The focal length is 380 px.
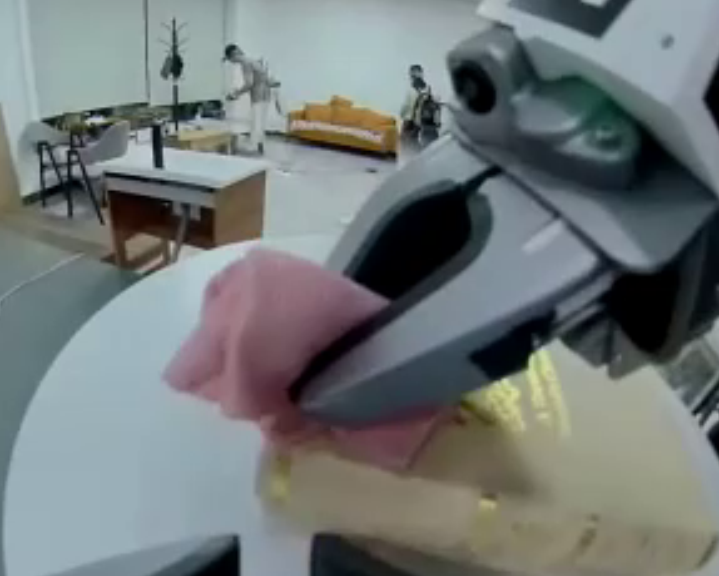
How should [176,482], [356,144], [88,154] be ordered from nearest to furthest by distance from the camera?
[176,482]
[88,154]
[356,144]

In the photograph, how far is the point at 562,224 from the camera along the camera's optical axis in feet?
0.418

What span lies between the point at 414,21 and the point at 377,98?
52.80 inches

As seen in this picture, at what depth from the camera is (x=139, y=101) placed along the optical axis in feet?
13.387

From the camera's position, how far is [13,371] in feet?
2.959

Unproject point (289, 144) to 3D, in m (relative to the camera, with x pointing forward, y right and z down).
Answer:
(6.174, -1.094, -2.432)

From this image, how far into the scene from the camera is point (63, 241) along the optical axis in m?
1.789

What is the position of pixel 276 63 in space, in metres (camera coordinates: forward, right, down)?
(6.017, -1.242, -3.862)

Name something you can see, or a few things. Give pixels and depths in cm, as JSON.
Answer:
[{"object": "cloth", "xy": [269, 326], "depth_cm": 12.5}]

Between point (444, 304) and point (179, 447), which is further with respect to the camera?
point (179, 447)

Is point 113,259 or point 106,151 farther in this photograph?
point 106,151

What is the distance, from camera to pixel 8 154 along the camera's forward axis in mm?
2452

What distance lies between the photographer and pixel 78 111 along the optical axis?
3.251m

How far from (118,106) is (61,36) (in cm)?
110.9

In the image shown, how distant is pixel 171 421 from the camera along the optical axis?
0.597 ft

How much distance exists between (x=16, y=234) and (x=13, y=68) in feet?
6.740

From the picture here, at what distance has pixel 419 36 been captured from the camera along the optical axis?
552.9 centimetres

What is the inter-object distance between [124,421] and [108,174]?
1.568m
